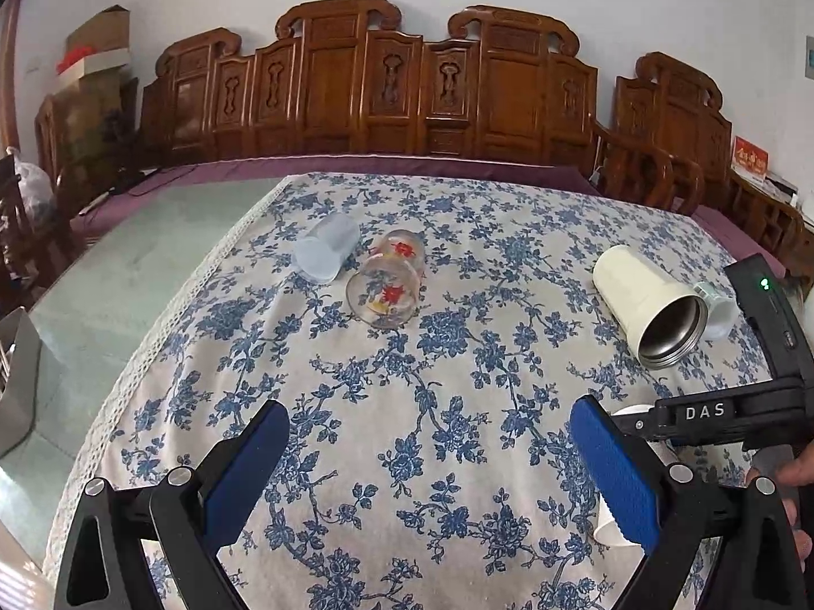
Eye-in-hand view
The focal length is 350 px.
How wide should I open the fingers to get around the frosted plastic cup near (324, 248)? In centimeters, please.
Close to 5.3 centimetres.
